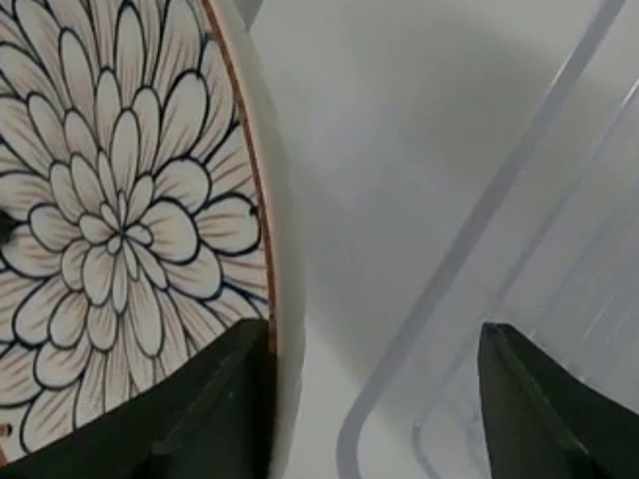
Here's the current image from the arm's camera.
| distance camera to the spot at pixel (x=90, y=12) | 21.3 centimetres. |
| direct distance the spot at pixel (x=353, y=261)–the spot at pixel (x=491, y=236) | 11.0 centimetres. |
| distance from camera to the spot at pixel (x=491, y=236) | 39.9 centimetres. |
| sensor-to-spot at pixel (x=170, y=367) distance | 21.5 centimetres. |
